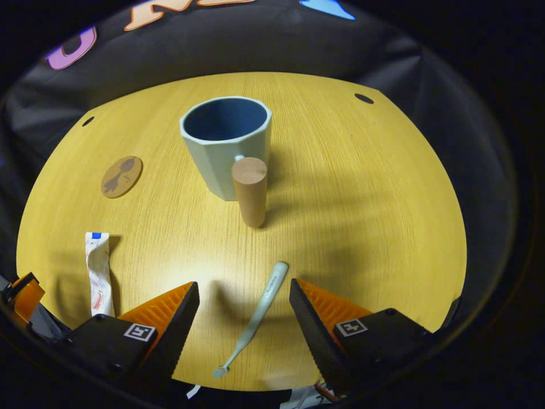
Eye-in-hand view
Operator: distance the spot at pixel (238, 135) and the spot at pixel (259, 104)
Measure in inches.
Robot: 2.3 inches
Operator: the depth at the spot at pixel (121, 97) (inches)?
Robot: 13.5 inches
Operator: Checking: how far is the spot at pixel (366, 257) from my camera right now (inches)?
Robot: 7.4 inches
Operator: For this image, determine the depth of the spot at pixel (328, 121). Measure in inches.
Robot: 11.5 inches
